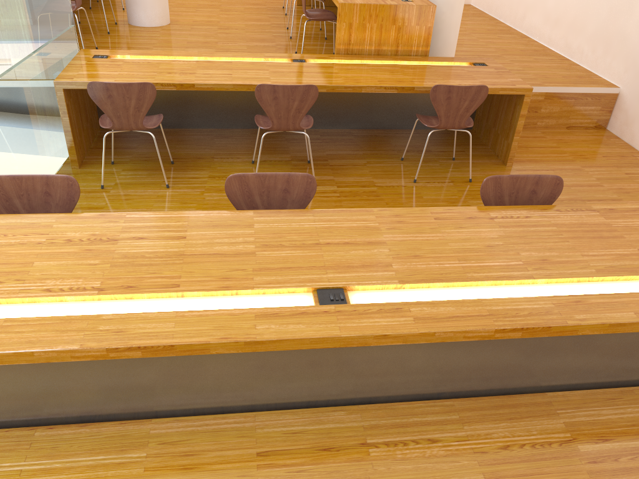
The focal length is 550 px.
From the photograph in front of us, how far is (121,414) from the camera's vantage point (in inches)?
68.6

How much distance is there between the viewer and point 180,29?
569 cm

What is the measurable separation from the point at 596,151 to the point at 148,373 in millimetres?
4155

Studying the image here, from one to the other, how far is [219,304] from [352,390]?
0.52 meters

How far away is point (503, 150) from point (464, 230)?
7.50 ft

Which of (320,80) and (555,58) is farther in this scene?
(555,58)

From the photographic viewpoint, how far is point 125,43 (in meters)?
5.10

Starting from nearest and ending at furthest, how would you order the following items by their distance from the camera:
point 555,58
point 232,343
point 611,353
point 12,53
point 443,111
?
point 232,343
point 611,353
point 443,111
point 12,53
point 555,58

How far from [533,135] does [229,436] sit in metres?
4.01

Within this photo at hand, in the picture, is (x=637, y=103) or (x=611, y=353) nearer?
(x=611, y=353)

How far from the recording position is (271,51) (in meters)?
5.16

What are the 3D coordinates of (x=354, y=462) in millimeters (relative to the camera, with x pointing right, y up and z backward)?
(104, -668, -1656)

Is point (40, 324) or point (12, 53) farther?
point (12, 53)

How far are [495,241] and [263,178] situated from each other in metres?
0.98

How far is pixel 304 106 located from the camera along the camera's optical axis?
3452 mm

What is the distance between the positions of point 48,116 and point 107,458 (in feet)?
8.68

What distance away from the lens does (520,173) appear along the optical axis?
4.11 m

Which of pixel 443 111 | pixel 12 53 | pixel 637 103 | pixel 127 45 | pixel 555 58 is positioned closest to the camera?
pixel 443 111

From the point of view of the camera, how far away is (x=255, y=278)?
6.14 ft

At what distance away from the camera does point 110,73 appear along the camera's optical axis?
3.63m

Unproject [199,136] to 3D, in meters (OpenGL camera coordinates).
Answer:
(-0.94, 0.81, -4.35)

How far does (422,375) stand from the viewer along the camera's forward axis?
182 centimetres

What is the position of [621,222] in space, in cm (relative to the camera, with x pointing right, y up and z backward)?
(128, 7, -234)
